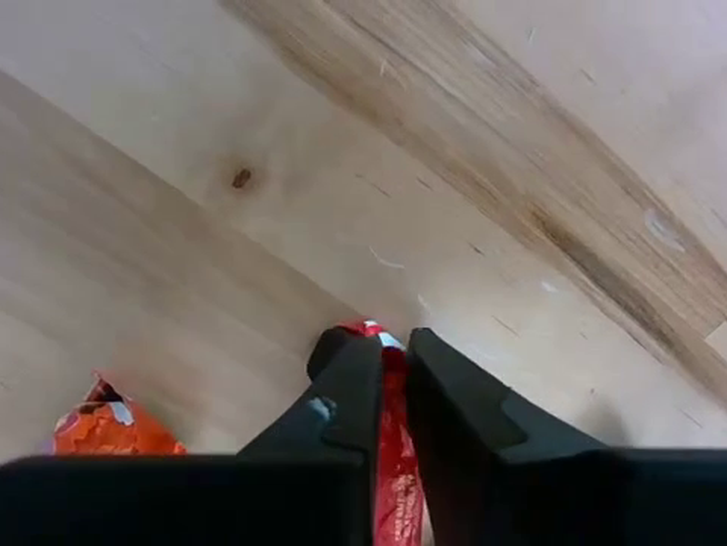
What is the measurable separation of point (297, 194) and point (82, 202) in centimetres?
4.2

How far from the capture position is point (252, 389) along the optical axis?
113 mm

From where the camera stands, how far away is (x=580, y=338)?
0.115 m

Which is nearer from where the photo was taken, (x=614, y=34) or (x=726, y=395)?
(x=614, y=34)

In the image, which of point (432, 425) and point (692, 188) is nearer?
point (432, 425)

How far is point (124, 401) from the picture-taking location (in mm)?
106

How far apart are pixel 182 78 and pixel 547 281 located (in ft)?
0.277

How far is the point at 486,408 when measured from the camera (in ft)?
0.228

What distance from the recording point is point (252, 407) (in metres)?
0.115

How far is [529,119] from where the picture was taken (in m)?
0.095

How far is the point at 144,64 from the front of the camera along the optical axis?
0.086m

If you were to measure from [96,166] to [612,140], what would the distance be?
3.97 inches

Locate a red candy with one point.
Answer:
[394,433]

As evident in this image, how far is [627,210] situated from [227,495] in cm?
10.0

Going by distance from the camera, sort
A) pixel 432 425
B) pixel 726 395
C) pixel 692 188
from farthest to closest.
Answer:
pixel 726 395
pixel 692 188
pixel 432 425

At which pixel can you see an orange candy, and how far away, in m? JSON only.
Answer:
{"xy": [108, 433], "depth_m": 0.100}

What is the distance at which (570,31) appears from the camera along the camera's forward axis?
3.54 inches

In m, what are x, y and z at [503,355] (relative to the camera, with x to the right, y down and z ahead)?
(0.032, 0.019, 0.115)

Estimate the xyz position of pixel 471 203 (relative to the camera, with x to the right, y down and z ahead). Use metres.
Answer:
(0.022, -0.014, 0.101)
